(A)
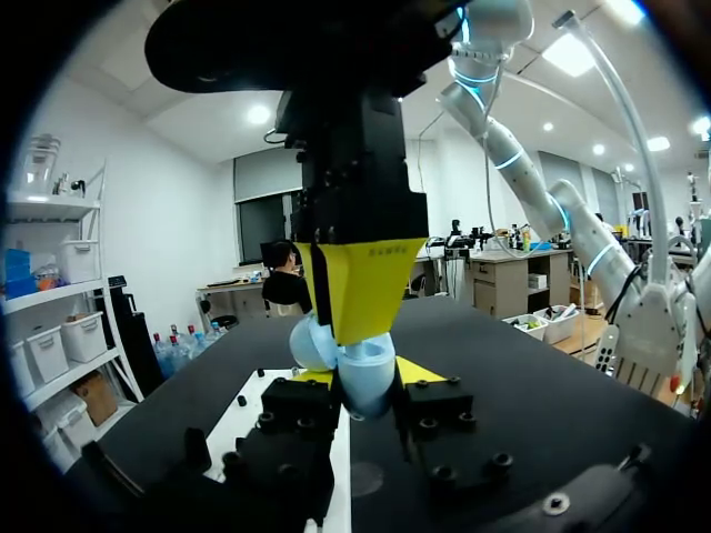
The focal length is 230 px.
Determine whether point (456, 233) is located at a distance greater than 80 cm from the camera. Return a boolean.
True
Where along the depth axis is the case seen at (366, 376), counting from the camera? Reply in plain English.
I'd estimate 8.5 cm.
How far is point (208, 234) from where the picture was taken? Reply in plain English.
It's about 253.1 cm away.
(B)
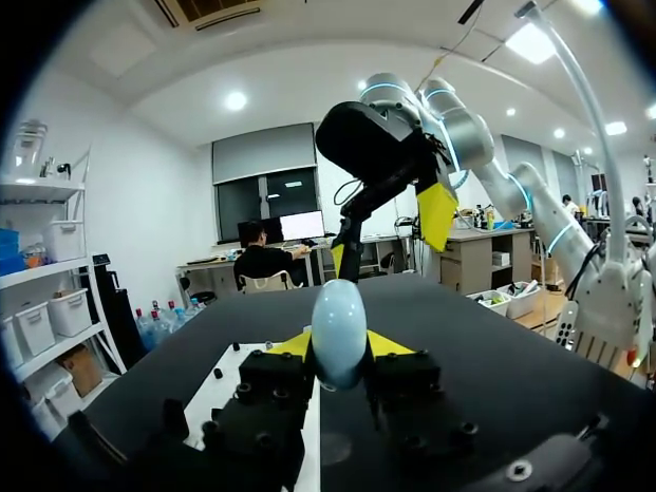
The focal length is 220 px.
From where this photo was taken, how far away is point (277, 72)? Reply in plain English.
Roughly 163.7 cm from the viewpoint.
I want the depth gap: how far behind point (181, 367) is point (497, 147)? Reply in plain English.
Roughly 246.0 cm.
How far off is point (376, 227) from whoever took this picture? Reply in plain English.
Maybe 282.8 cm.
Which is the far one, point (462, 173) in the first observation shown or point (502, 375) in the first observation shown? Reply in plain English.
That's point (462, 173) in the first observation shown.
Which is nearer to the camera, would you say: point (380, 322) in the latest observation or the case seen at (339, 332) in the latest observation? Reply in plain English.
The case seen at (339, 332) in the latest observation.
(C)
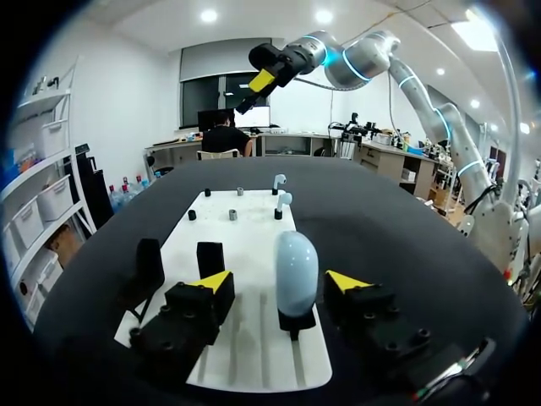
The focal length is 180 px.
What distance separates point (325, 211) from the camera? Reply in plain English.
Roughly 27.6 cm.
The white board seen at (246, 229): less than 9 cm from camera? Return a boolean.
False
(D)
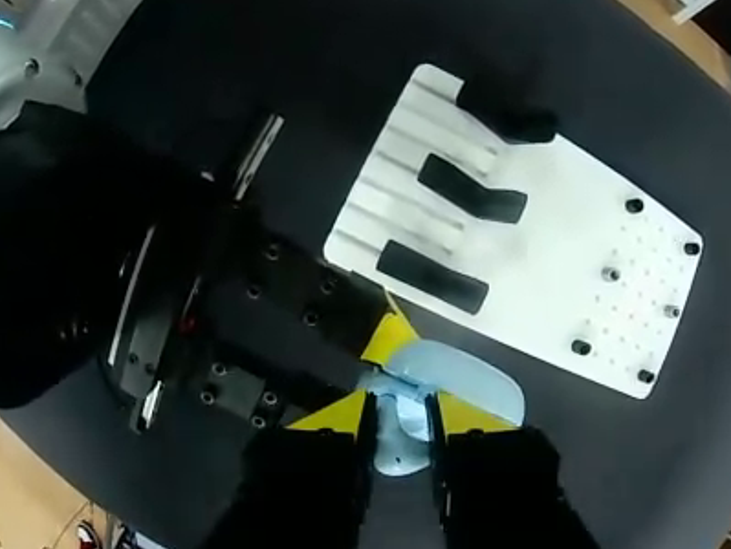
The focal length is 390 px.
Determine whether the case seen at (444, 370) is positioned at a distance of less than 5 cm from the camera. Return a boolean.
False
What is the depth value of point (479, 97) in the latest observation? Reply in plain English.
Depth: 22.3 cm.
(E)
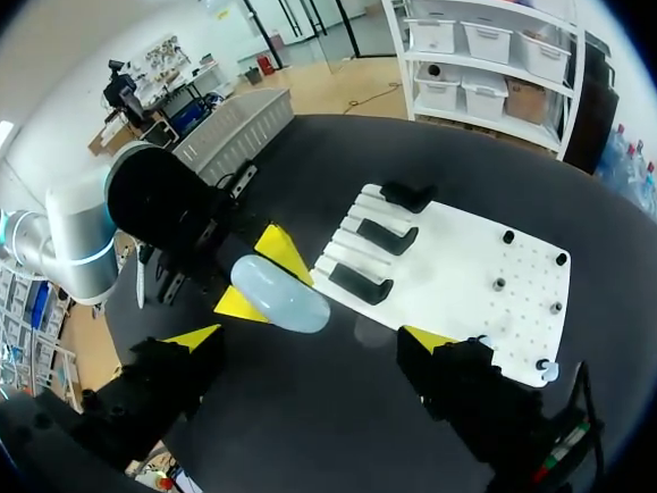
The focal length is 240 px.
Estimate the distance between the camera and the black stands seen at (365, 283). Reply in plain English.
Maybe 22.5 cm.
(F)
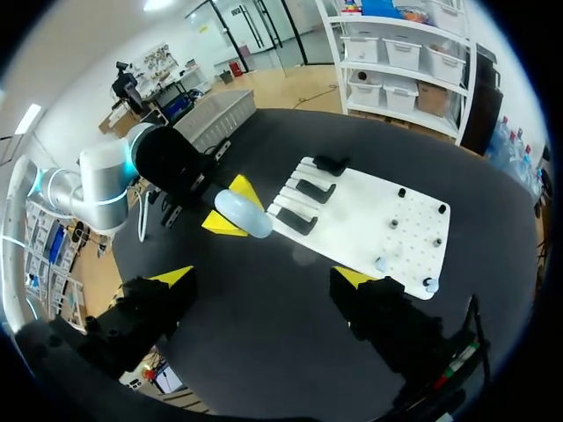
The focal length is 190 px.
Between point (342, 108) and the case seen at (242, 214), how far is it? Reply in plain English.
Somewhere around 180.0 cm.
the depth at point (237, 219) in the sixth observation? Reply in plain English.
Roughly 14.7 cm.
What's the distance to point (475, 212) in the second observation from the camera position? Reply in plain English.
208.3 cm or so.
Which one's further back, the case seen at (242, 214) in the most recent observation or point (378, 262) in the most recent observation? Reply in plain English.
Point (378, 262) in the most recent observation is the more distant one.
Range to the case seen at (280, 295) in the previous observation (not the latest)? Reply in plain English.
The camera is 10.6 cm from the case seen at (280, 295) in the previous observation (not the latest).
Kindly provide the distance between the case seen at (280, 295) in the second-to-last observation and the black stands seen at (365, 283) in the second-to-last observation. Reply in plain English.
They're about 13.2 cm apart.
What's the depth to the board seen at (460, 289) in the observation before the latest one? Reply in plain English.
Its depth is about 21.2 cm.
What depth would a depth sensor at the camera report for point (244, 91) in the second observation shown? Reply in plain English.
182.9 cm.
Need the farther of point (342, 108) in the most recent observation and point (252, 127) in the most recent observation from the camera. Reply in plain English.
Point (342, 108) in the most recent observation, by depth.
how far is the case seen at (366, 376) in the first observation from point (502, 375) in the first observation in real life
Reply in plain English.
Around 26.5 cm, point to point.
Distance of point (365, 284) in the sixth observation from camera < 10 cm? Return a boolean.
True
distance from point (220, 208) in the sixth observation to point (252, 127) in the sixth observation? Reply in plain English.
About 42.2 cm apart.
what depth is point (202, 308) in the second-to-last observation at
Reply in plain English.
About 30.3 cm from the camera.
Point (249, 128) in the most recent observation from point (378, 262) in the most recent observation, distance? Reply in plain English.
approx 46.5 cm
